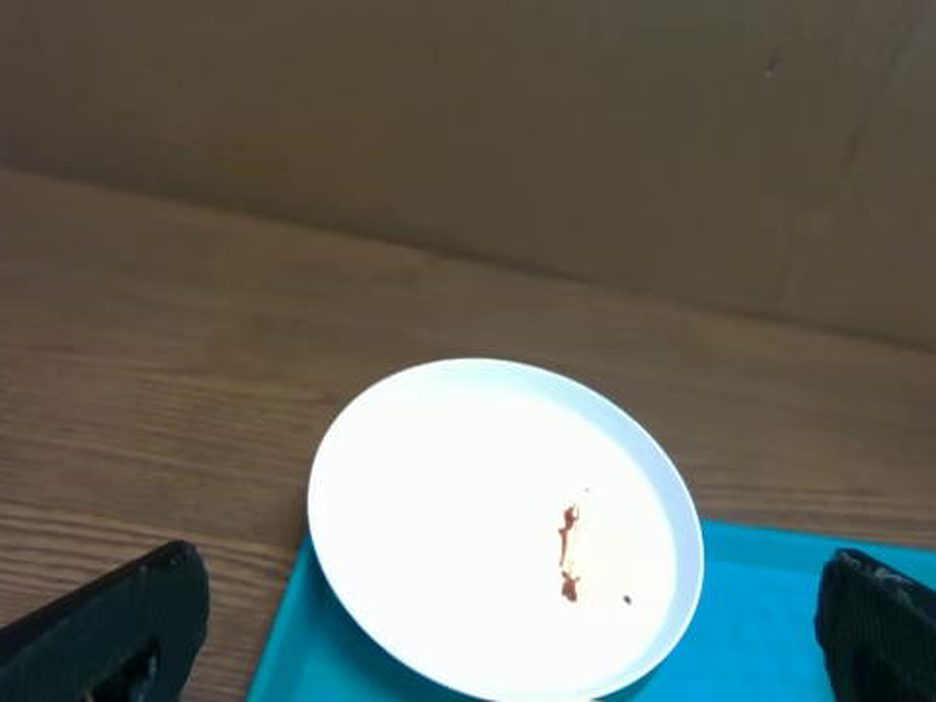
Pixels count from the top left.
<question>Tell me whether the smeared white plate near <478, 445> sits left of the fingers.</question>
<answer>Yes</answer>
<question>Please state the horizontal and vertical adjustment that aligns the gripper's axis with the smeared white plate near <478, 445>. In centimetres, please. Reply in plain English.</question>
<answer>Go 1.9 cm left and 12.2 cm down.</answer>
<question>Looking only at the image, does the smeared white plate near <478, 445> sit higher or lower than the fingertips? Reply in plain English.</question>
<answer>In the image, the smeared white plate near <478, 445> appears higher than the fingertips.</answer>
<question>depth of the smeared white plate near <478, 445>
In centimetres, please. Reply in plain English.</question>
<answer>34.1 cm, roughly.</answer>
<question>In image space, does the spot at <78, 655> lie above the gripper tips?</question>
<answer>No.</answer>
